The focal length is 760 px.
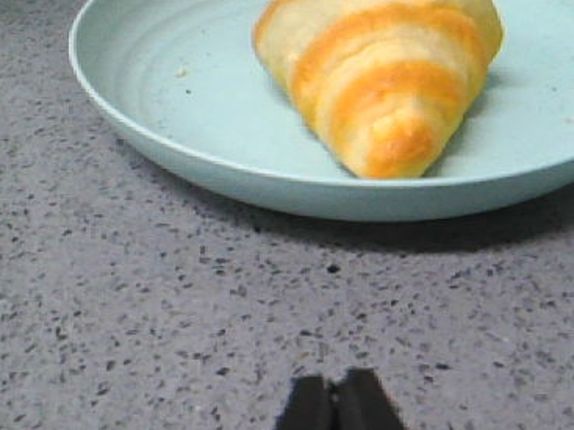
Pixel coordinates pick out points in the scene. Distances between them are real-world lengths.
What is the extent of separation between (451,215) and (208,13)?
168 mm

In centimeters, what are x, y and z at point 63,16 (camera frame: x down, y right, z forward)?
(-8.5, -9.5, 33.9)

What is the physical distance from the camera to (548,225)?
0.715 feet

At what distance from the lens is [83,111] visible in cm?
27.5

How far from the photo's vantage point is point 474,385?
17.2 cm

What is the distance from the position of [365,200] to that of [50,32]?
0.626ft

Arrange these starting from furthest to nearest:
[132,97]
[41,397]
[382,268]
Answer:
[132,97] → [382,268] → [41,397]

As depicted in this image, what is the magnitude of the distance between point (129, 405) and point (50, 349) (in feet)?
0.089

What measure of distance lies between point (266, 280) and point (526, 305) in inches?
2.66

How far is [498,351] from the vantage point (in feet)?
0.591

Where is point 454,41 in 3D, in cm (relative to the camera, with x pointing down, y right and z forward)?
(-5.4, 5.2, 23.7)

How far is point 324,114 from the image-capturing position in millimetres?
233

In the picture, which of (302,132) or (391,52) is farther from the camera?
(302,132)

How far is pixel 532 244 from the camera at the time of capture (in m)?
0.211

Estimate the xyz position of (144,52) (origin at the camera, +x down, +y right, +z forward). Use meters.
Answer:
(-0.061, -0.053, 0.295)

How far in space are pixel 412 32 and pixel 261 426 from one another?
0.127 meters

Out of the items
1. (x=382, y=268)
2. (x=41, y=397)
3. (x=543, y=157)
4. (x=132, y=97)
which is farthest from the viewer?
(x=132, y=97)

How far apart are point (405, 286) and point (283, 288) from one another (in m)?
0.032

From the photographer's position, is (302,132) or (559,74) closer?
(302,132)

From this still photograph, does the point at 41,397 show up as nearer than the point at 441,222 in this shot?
Yes

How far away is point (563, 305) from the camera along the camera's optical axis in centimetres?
19.1

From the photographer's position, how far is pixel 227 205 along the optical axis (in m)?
0.230

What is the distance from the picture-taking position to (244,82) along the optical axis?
284mm
